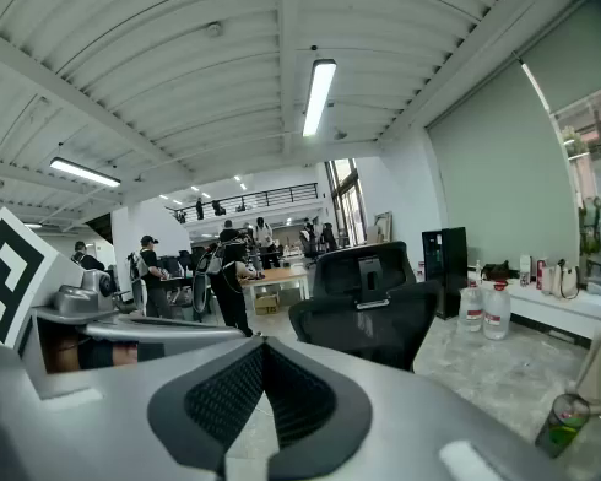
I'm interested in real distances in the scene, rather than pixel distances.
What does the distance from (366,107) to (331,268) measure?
2856mm

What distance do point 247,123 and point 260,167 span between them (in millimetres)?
1066

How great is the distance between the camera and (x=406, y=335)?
61.7 centimetres

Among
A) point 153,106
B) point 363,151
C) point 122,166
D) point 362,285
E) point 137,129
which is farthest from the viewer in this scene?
point 363,151

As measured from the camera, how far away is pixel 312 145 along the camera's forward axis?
3340mm

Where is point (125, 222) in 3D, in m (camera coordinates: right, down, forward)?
(-3.716, -0.416, 2.928)

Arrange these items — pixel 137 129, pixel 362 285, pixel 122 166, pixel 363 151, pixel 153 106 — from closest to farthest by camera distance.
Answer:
1. pixel 362 285
2. pixel 153 106
3. pixel 137 129
4. pixel 122 166
5. pixel 363 151

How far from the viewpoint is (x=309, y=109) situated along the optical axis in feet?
5.861

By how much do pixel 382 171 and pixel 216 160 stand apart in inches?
130.80

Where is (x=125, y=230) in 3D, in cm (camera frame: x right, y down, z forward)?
(-371.3, -25.3, 292.9)

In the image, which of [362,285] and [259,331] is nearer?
[362,285]

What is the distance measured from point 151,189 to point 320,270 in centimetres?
393.5

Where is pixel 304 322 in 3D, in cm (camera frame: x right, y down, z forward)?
(2.0, 28.0, 60.8)

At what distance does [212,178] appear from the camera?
3.137 meters

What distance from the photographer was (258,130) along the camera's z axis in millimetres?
2477

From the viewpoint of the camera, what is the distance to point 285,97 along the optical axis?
6.033 ft

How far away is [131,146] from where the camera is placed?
61.22 inches

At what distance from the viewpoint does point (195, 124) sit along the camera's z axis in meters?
1.908

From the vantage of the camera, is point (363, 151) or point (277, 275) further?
point (363, 151)

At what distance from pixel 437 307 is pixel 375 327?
0.225 meters

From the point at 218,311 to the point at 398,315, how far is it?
3.634 meters

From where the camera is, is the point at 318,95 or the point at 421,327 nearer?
the point at 421,327

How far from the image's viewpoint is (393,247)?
21.84 inches
